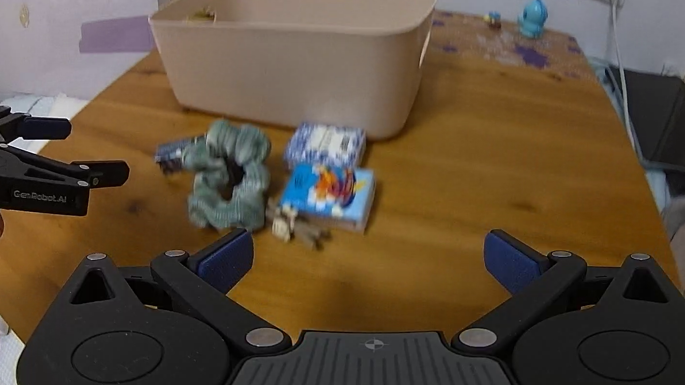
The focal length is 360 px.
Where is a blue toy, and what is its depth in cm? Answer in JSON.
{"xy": [532, 18], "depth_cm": 55.5}
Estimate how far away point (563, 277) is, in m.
0.08
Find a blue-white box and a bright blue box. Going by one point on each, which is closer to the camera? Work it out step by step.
Blue-white box: at (325, 143), depth ≈ 31.5 cm
Bright blue box: at (330, 191), depth ≈ 27.2 cm
Compare the depths: 27.2 < 31.5
Closer to the camera: bright blue box
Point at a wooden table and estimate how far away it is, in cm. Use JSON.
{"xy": [497, 157], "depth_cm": 33.8}
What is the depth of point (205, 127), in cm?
36.7
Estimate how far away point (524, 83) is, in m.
0.45
